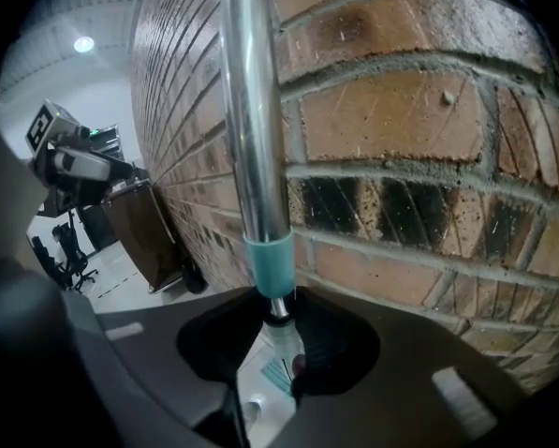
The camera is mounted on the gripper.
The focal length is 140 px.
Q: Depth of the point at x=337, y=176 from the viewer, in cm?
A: The depth of the point at x=337, y=176 is 9.4 centimetres.
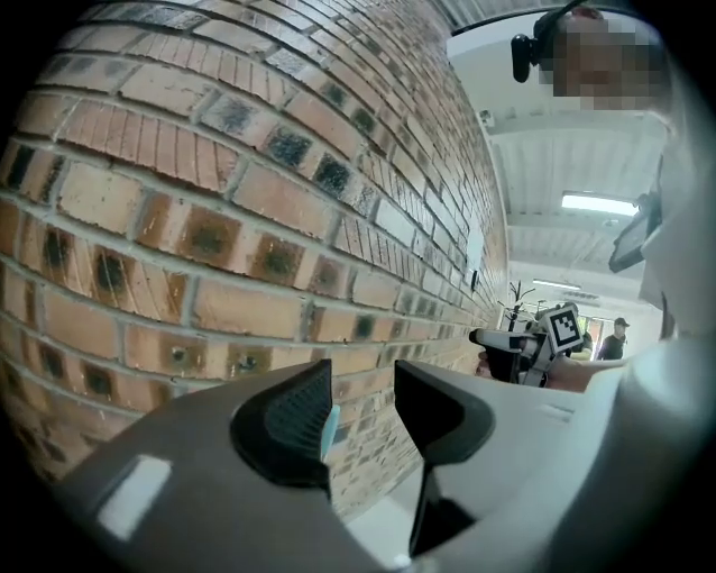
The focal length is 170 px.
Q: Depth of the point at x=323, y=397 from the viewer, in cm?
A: The depth of the point at x=323, y=397 is 8.6 centimetres.
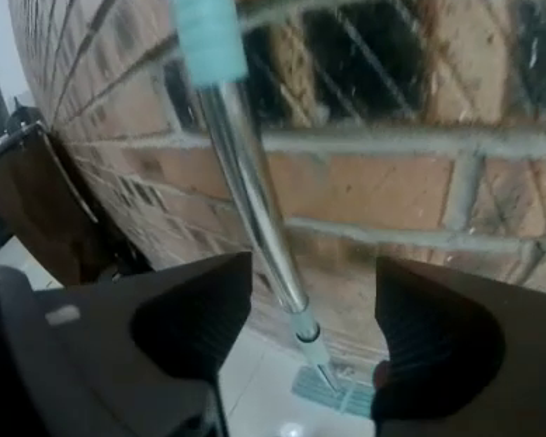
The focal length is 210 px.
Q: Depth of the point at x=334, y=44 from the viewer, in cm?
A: The depth of the point at x=334, y=44 is 5.7 centimetres.
